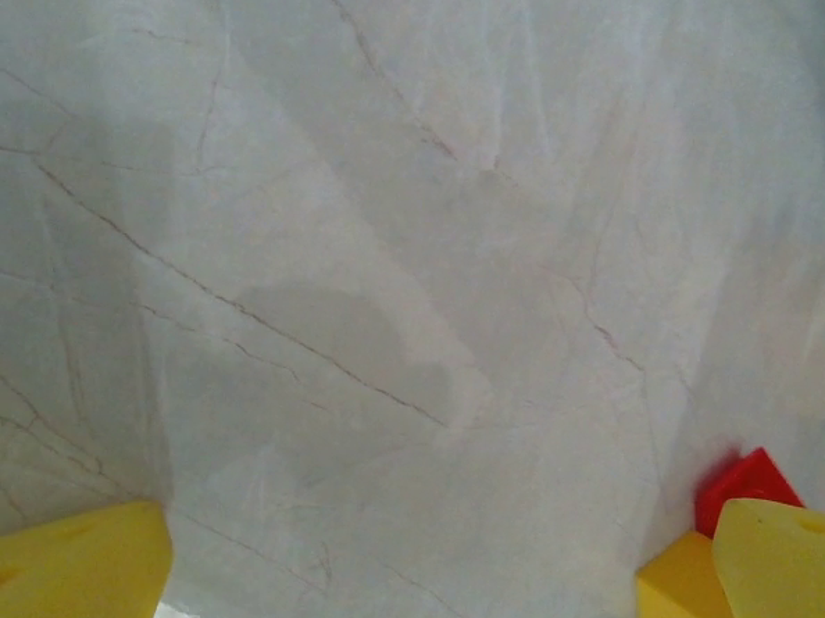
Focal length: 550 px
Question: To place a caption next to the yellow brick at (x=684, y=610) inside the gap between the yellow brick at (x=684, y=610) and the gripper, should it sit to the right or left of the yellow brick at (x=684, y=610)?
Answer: left

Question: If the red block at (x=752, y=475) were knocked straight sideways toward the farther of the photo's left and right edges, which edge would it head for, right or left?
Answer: left

